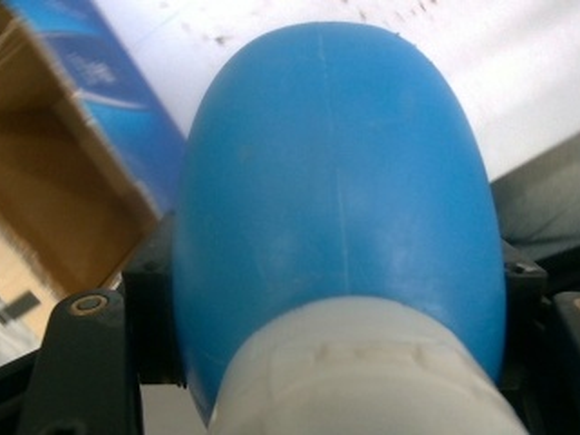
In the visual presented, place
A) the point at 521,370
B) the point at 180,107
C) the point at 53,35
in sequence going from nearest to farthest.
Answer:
the point at 521,370 → the point at 53,35 → the point at 180,107

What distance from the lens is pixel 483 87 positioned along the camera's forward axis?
1.247 feet

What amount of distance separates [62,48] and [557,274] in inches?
22.24

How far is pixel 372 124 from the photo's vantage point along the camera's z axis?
7.1cm

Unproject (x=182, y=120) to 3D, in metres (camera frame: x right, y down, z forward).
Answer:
(-0.105, -0.094, 0.378)

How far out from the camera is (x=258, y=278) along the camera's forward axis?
6.6 cm

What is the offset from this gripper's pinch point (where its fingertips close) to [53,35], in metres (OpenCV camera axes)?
(-0.147, -0.117, 0.115)

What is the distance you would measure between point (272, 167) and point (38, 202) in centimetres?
28.3

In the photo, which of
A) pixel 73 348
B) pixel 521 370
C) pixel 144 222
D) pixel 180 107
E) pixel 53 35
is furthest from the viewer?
pixel 144 222

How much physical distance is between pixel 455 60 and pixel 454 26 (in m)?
0.030

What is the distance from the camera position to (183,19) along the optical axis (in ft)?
1.150

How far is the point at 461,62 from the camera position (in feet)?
1.221

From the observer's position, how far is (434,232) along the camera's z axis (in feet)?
0.223

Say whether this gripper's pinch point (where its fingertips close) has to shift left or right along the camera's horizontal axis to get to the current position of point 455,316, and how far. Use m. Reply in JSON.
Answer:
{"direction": "right", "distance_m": 0.023}

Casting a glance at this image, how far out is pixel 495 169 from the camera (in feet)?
1.328

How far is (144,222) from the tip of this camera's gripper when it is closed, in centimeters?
33.7

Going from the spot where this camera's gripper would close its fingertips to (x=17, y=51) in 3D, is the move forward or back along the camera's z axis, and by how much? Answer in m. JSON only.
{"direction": "forward", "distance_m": 0.116}

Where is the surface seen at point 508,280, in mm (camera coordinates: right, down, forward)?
(42, 12, 78)

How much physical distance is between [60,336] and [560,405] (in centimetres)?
8.2

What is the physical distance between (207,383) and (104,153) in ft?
1.236

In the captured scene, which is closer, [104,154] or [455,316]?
[455,316]

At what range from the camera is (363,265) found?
0.064m

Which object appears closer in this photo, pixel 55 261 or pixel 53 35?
pixel 53 35

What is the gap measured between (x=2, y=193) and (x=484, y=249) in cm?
29.4

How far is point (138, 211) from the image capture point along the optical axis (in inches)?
16.08

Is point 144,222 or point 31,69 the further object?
point 144,222

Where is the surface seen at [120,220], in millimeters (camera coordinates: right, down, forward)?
(-165, 3, 376)
